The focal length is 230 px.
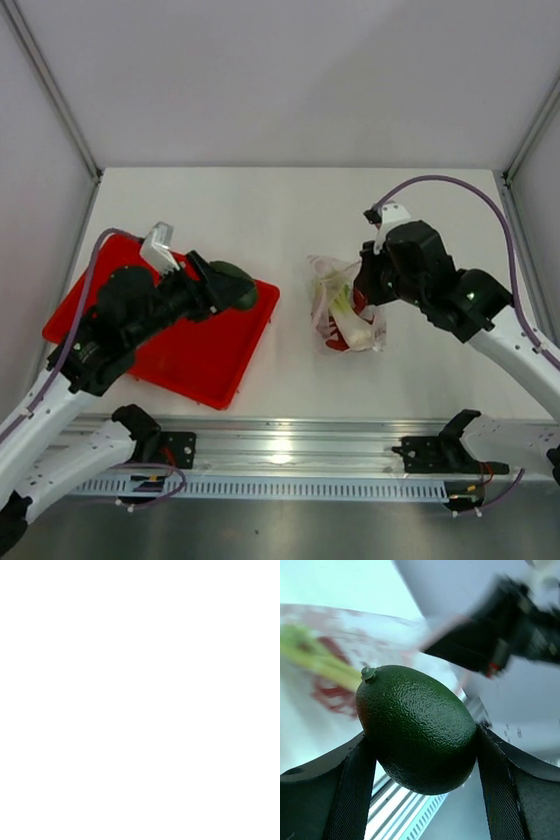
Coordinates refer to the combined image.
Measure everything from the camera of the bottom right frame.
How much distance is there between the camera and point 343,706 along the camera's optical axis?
17.57 inches

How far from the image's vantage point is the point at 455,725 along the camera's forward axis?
0.113m

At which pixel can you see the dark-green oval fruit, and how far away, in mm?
[416,728], 105 mm

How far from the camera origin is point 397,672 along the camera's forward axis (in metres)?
0.118

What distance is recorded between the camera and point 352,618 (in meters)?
0.543

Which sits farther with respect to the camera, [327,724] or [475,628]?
[327,724]

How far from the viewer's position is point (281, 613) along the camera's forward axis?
42.9 cm

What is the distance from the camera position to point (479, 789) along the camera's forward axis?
0.678m

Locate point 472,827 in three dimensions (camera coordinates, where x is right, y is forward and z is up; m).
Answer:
(0.144, 0.608, -0.347)

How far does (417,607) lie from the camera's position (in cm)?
75.4

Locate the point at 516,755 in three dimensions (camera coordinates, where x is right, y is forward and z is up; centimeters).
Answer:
(3.9, 9.0, -2.2)

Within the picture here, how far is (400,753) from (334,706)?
0.368m

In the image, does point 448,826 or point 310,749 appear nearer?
point 310,749

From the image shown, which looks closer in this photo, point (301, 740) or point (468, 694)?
point (301, 740)

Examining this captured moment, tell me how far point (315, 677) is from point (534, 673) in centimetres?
63.7

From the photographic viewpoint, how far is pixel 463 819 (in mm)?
590

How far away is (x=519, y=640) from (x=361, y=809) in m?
0.254

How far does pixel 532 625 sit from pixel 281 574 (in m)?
0.474
